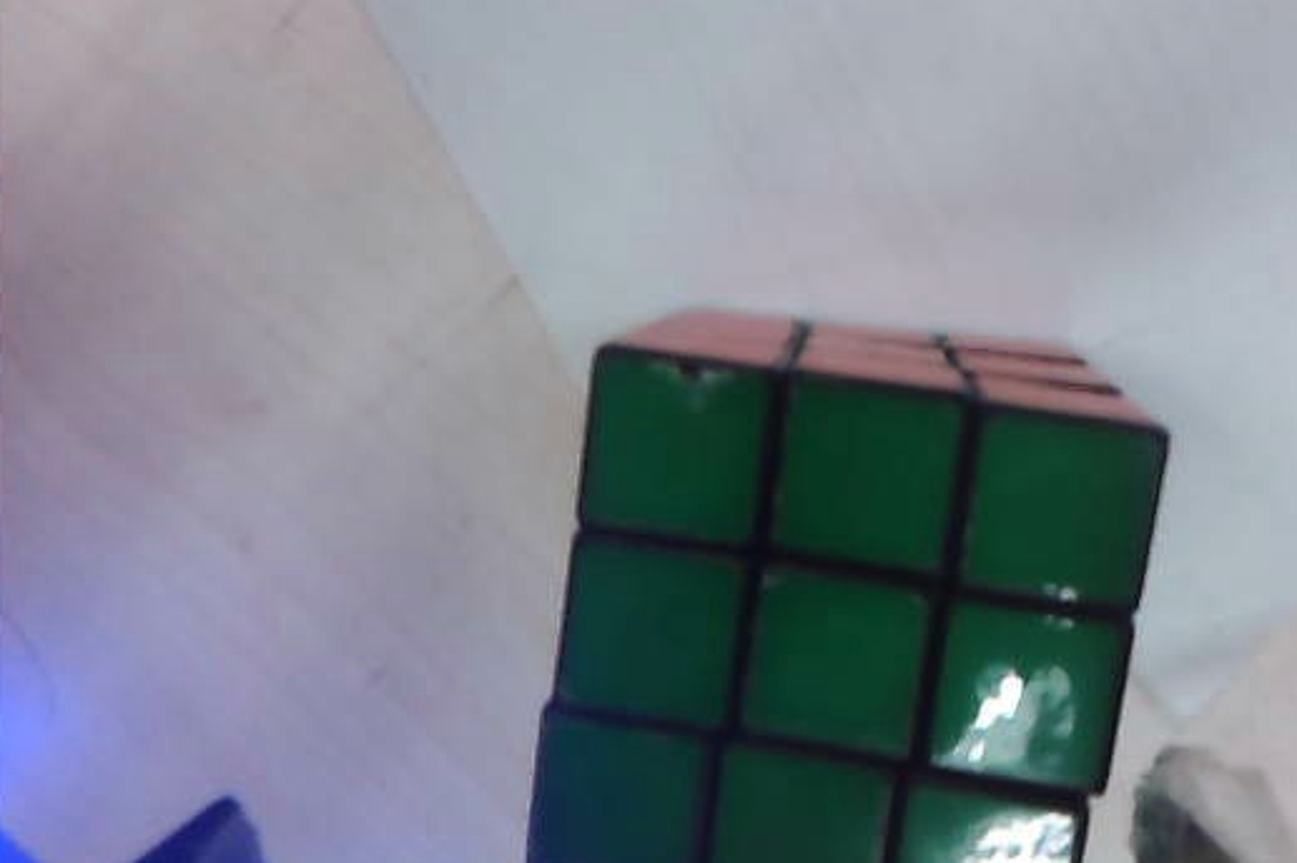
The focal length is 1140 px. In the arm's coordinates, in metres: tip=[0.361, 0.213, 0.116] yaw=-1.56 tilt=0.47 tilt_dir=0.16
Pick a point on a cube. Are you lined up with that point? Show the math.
Cube: at (851, 663)
Where the gripper would land: (737, 705)
Gap right in the image ≈ 0.012 m
Gap up in the image ≈ 0.005 m
Image right, in the arm's axes = (cos(yaw), sin(yaw)) = (cos(-1.56), sin(-1.56)) = (0.011, -1.000)
Image up, in the arm's axes = (-sin(yaw), cos(yaw)) = (1.000, 0.011)
Move = gap right * image right + gap up * image up = 0.012 * (0.011, -1.000) + 0.005 * (1.000, 0.011) = (0.005, -0.012) m
Target = tip + move = (0.361, 0.213) + (0.005, -0.012) = (0.366, 0.201) m
Distance to move = sqrt(0.005^2 + (-0.012)^2) = 0.013 m
Lined up (within 0.02 m)? 0.013 < 0.02, so yes
